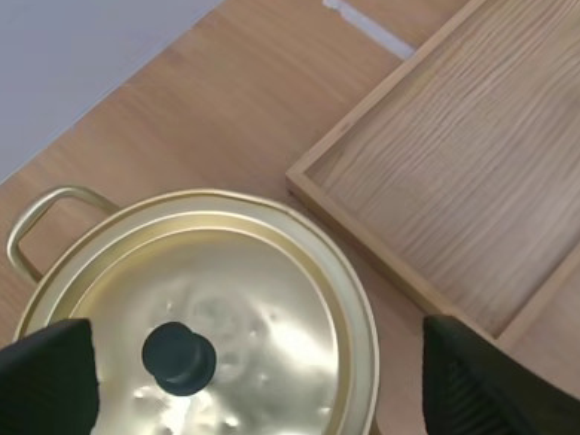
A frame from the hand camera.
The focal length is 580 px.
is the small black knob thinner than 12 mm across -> No.
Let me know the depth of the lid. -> Roughly 264 mm.
